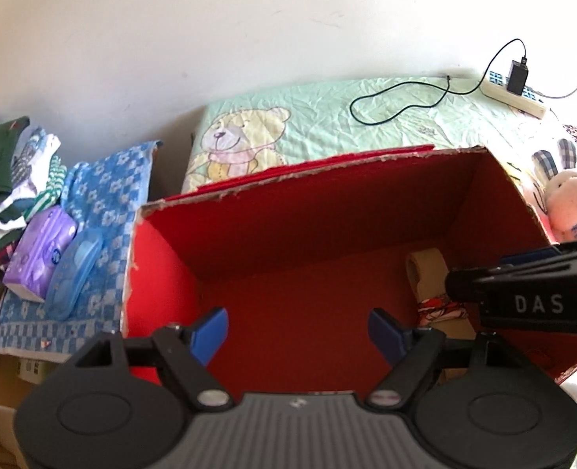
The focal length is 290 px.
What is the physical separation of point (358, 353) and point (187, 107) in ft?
1.870

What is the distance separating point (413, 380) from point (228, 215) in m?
0.193

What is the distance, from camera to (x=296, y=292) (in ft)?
0.967

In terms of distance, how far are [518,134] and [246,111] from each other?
52.1 centimetres

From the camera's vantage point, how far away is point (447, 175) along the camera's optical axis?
227 mm

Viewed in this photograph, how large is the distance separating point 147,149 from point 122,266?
10.15 inches

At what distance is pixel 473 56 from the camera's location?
482mm

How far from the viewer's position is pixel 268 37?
46.4 centimetres

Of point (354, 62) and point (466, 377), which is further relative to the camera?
point (354, 62)

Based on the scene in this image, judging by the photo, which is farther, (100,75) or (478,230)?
(100,75)

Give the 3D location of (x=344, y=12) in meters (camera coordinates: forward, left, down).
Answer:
(0.425, -0.098, -0.416)

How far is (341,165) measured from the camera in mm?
207

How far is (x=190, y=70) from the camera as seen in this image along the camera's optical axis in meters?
0.497

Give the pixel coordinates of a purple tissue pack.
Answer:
[40,254]

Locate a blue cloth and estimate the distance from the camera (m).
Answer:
(102, 199), 0.459 m

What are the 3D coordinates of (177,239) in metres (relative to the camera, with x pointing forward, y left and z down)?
(0.248, 0.098, 0.004)

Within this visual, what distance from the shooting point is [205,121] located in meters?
0.514

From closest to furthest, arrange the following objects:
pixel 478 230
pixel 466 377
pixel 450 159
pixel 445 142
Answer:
pixel 466 377
pixel 450 159
pixel 478 230
pixel 445 142

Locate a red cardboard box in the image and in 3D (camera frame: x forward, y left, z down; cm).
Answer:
(252,235), at (25.8, 3.2, 0.1)

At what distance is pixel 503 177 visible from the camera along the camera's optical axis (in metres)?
0.186
